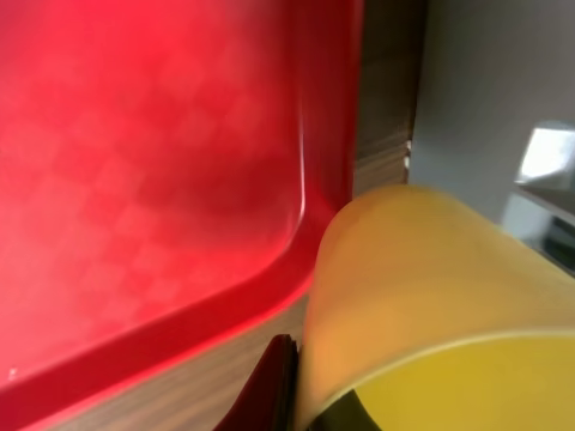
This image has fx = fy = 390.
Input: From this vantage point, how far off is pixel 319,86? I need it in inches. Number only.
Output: 5.2
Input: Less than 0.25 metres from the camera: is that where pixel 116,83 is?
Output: yes
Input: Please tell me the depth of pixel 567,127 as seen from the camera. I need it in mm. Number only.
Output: 121
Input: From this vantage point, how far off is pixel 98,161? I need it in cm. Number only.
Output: 11.5
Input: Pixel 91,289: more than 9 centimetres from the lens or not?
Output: yes
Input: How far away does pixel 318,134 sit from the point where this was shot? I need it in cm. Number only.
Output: 14.2
